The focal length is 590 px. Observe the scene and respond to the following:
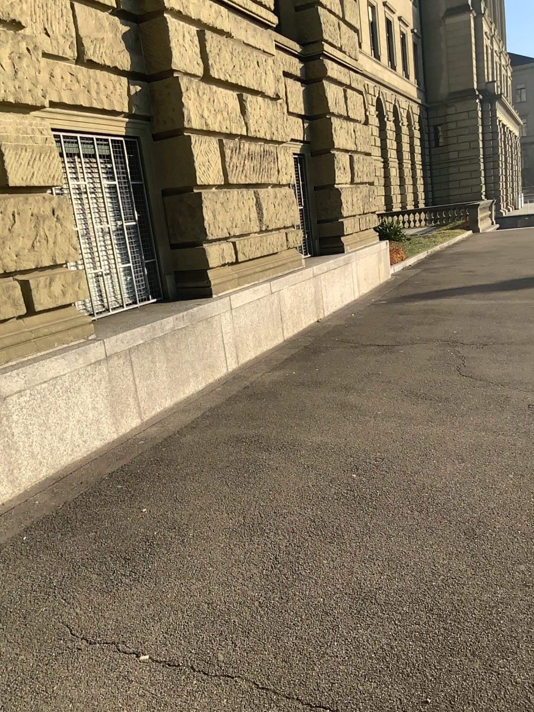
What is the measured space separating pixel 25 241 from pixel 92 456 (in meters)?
1.43

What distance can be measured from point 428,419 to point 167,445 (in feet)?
5.78

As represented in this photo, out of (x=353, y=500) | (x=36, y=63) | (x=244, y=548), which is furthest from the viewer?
(x=36, y=63)

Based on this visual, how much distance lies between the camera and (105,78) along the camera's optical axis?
4941mm

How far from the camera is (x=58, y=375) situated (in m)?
3.72

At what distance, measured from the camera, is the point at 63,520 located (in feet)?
10.1

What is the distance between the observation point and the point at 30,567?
106 inches

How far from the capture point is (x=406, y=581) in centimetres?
236

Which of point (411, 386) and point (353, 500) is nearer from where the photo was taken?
point (353, 500)

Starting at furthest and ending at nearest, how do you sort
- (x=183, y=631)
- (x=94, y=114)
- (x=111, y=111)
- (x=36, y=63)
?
(x=111, y=111) → (x=94, y=114) → (x=36, y=63) → (x=183, y=631)

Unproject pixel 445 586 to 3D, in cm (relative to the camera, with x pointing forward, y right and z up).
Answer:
(231, 70, -93)

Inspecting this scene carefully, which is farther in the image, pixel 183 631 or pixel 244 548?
pixel 244 548

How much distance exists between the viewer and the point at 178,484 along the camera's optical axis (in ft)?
11.1

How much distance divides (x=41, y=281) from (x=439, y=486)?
2.74 metres

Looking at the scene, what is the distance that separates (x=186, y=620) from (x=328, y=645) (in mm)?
550

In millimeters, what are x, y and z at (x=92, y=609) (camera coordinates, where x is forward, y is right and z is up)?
(2363, -693, -1039)

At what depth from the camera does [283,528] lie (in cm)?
282

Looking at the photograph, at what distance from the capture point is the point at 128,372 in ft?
14.1

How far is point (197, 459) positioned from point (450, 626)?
197 centimetres

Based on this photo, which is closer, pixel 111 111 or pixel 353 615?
pixel 353 615

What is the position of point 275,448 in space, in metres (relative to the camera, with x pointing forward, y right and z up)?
(3.80, 0.06, -0.64)

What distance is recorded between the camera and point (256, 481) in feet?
11.0

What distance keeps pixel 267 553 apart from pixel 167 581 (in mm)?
448
